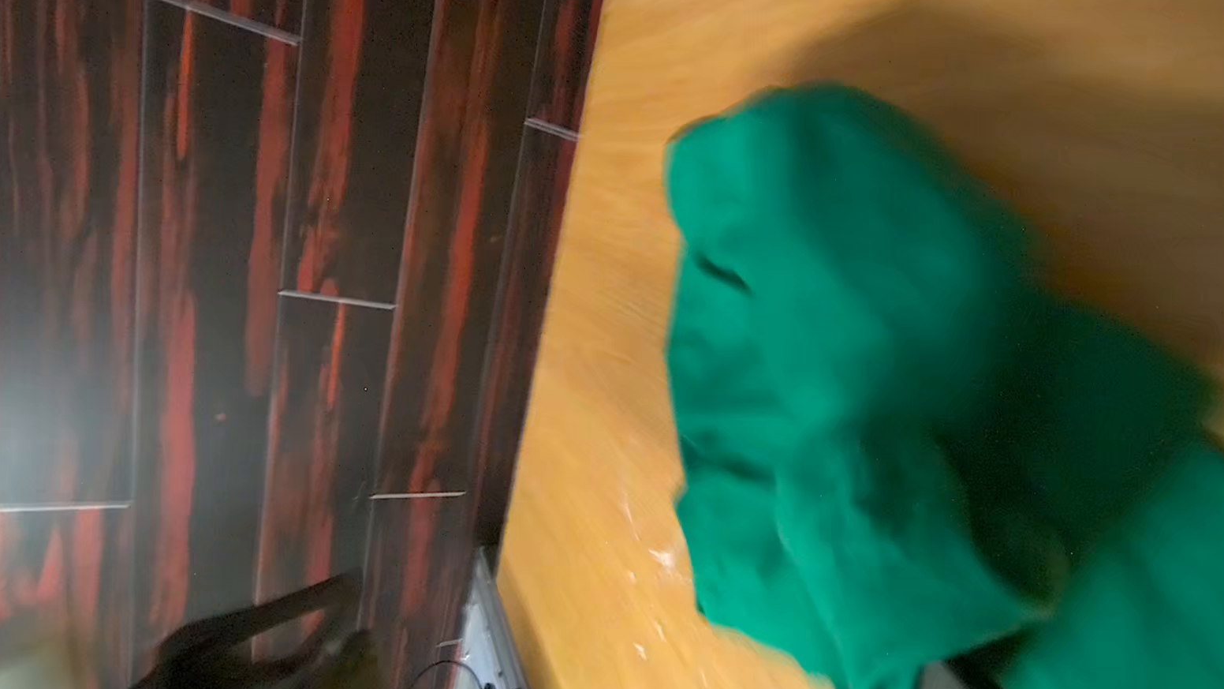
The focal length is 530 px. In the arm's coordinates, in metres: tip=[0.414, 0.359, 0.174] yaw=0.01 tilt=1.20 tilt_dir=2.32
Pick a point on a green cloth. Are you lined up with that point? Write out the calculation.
Green cloth: pixel (1082, 563)
Where the gripper would land if it went straight down: (1040, 591)
Gap right in the picture ≈ 0.016 m
Gap up in the picture ≈ 0.009 m
Picture right, in the arm's axes = (cos(yaw), sin(yaw)) = (cos(0.01), sin(0.01)) = (1.000, 0.010)
Picture up, in the arm's axes = (-sin(yaw), cos(yaw)) = (-0.010, 1.000)
Move = gap right × picture right + gap up × picture up = 0.016 × (1.000, 0.010) + 0.009 × (-0.010, 1.000) = (0.016, 0.009) m
Goal = tip + move = (0.414, 0.359) + (0.016, 0.009) = (0.430, 0.368) m
Length of the move = √(0.016² + 0.009²) = 0.018 m
Lined up (within 0.02 m)? 0.018 < 0.02, so yes
